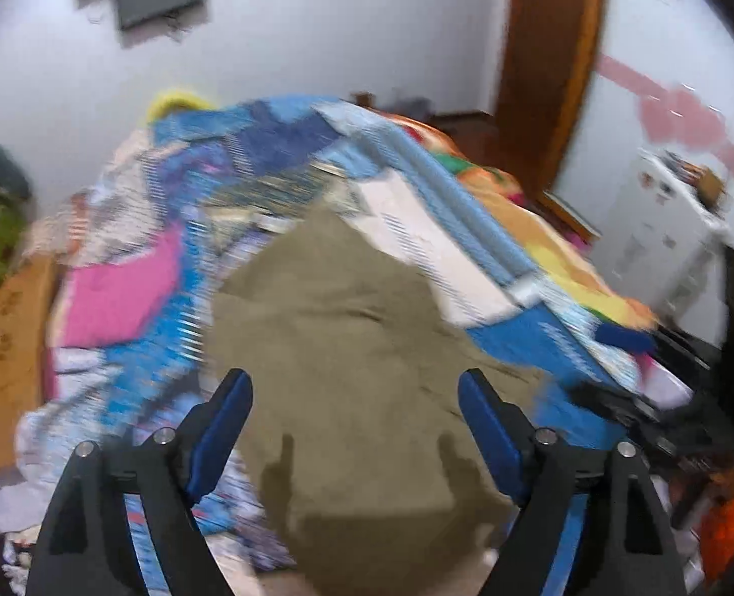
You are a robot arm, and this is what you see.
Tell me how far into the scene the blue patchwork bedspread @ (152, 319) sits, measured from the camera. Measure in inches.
12.7
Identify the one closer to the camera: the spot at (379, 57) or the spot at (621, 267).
spot at (621, 267)
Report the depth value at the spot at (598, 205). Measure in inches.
41.8
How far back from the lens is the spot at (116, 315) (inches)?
13.1
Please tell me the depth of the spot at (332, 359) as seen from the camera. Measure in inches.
9.0
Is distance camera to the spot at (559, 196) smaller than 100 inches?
Yes
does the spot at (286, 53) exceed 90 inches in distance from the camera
No
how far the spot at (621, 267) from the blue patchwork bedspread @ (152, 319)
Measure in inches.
48.2
